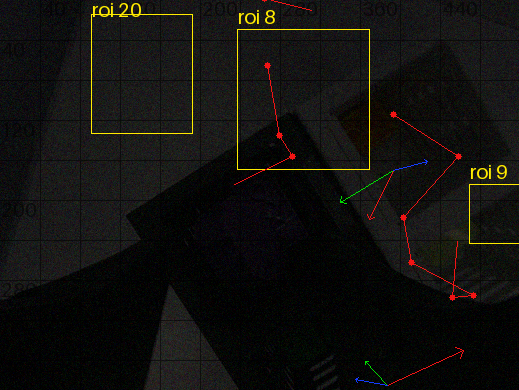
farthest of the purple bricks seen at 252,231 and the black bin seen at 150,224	the purple bricks
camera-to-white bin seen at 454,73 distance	17.8 cm
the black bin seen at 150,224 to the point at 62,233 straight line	18.3 cm
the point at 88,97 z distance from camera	29.8 cm
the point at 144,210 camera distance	17.2 cm
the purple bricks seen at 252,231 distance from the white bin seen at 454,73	15.0 cm
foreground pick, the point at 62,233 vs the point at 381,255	the point at 381,255
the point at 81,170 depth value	29.9 cm
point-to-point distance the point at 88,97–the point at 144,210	19.1 cm
